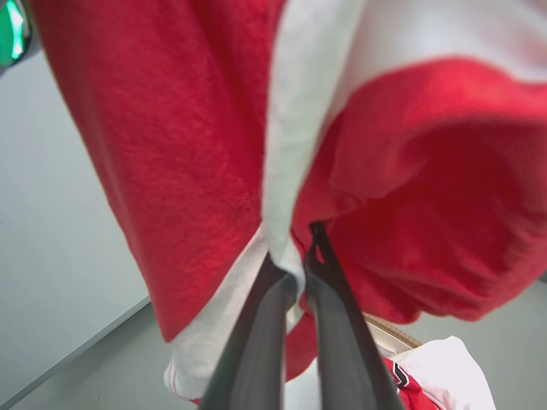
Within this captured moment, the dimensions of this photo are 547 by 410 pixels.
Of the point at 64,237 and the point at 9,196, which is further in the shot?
the point at 64,237

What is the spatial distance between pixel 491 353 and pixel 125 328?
697 mm

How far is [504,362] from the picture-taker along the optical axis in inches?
17.15

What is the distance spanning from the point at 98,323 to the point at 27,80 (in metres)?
0.41

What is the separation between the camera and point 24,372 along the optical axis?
1.495 feet

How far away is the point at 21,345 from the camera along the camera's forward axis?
438mm

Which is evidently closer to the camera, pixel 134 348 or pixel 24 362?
pixel 24 362

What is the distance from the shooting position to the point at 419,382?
0.32 meters

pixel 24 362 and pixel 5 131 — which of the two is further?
pixel 24 362

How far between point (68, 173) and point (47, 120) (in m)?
0.07

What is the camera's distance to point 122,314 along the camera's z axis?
21.71 inches

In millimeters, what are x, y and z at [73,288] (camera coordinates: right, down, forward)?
(-325, 137, 466)

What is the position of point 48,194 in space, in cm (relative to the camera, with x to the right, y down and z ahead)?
(-30.7, -1.4, 39.2)

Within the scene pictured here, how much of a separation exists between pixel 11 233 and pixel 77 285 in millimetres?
132

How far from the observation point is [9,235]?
1.235 ft

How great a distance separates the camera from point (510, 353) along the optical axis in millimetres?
443

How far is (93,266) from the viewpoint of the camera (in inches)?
18.73
